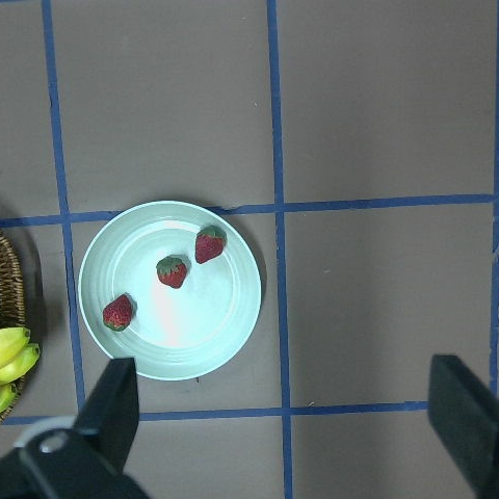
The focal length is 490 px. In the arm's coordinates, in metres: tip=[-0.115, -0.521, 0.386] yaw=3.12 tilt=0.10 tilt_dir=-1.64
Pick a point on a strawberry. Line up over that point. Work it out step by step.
Strawberry: pixel (171, 269)
Where the gripper would land: (264, 247)
Error right in the image ≈ -0.099 m
Error up in the image ≈ -0.019 m
Image right, in the arm's axes = (cos(yaw), sin(yaw)) = (cos(3.12), sin(3.12)) = (-1.000, 0.022)
Image up, in the arm's axes = (-sin(yaw), cos(yaw)) = (-0.022, -1.000)
Move = error right × image right + error up × image up = -0.099 × (-1.000, 0.022) + (-0.019) × (-0.022, -1.000) = (0.099, 0.017) m
Goal = tip + move = (-0.115, -0.521) + (0.099, 0.017) = (-0.016, -0.504) m
Length of the move = √(0.099² + 0.017²) = 0.100 m
Already lined up (within 0.02 m)? 0.100 ≥ 0.02, so no
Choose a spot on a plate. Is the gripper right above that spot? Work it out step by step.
Plate: pixel (187, 330)
Where the gripper would land: (264, 247)
Error right in the image ≈ -0.087 m
Error up in the image ≈ -0.093 m
Image right, in the arm's axes = (cos(yaw), sin(yaw)) = (cos(3.12), sin(3.12)) = (-1.000, 0.022)
Image up, in the arm's axes = (-sin(yaw), cos(yaw)) = (-0.022, -1.000)
Move = error right × image right + error up × image up = -0.087 × (-1.000, 0.022) + (-0.093) × (-0.022, -1.000) = (0.089, 0.091) m
Goal = tip + move = (-0.115, -0.521) + (0.089, 0.091) = (-0.026, -0.430) m
Length of the move = √(0.089² + 0.091²) = 0.127 m
Lined up (within 0.02 m)? 0.127 ≥ 0.02, so no
